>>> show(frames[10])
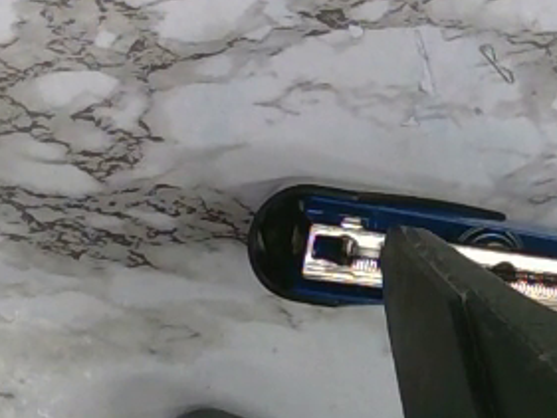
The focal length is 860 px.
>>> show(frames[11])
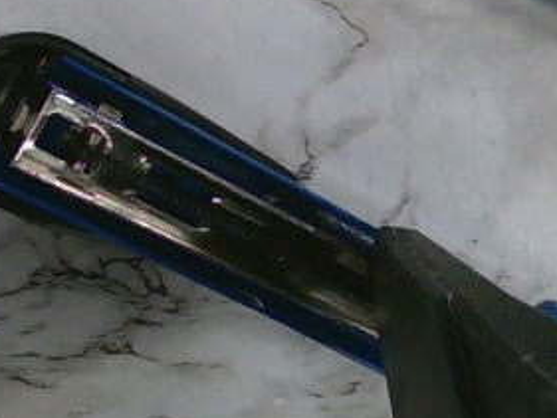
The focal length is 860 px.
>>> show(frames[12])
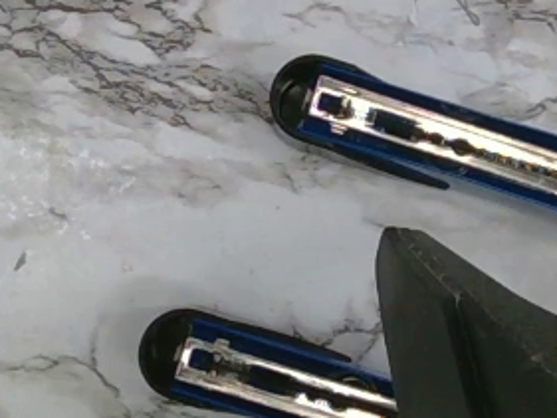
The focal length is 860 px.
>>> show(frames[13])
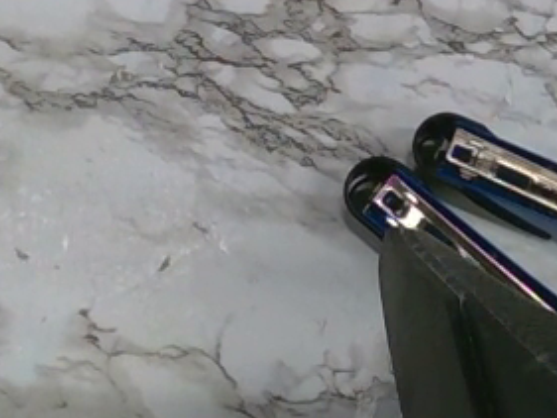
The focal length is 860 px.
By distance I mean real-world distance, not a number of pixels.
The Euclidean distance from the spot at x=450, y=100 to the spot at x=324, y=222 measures seventy-three millimetres.
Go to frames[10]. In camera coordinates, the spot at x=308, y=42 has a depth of two hundred seventeen millimetres.
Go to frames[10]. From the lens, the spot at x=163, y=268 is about two hundred twenty-four millimetres away.
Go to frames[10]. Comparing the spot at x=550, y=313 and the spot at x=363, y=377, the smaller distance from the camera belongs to the spot at x=550, y=313.
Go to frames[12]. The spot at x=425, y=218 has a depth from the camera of two hundred ninety-three millimetres.
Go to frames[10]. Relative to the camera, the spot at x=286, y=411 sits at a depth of two hundred thirty-four millimetres.
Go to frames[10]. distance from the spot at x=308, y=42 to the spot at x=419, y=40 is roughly twenty-nine millimetres
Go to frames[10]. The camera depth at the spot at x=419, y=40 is two hundred twenty millimetres.
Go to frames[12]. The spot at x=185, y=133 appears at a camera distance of two hundred eighty-four millimetres.
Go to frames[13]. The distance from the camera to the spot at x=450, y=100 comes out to three hundred fifty-four millimetres.
